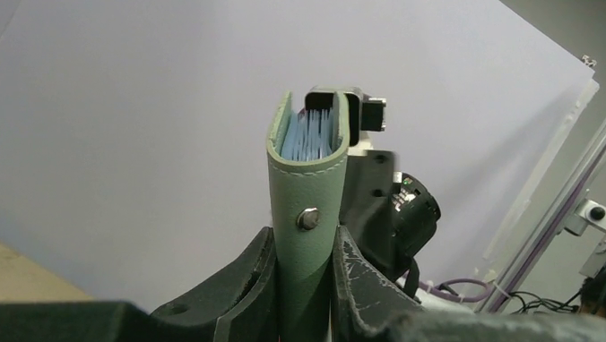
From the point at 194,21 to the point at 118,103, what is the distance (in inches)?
8.19

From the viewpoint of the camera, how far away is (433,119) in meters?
0.71

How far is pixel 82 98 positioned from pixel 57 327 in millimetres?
824

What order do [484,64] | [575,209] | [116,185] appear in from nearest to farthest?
[575,209]
[484,64]
[116,185]

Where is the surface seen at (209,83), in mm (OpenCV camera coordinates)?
(-172, -162, 726)

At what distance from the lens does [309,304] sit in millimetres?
75

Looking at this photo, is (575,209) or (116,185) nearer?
(575,209)

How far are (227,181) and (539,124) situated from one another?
604 mm

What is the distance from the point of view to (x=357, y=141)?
29.1cm

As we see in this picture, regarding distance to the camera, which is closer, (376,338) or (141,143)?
(376,338)

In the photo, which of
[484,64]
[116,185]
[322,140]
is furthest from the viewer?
[116,185]

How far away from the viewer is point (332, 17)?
708 millimetres

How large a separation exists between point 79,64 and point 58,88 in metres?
0.06

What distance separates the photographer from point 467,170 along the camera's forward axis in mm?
720

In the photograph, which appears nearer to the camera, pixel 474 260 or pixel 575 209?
pixel 575 209

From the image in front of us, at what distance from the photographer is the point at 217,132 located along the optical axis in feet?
2.40

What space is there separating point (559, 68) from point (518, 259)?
369mm

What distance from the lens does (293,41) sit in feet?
2.34

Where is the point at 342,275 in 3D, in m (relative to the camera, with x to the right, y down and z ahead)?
(0.010, 0.025, 0.094)

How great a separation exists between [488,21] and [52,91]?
0.83 m

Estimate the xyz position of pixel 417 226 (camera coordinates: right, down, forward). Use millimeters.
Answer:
(99, 48, 327)

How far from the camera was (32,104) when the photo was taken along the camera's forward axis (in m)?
0.75

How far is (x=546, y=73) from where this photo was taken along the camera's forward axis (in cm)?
69.6
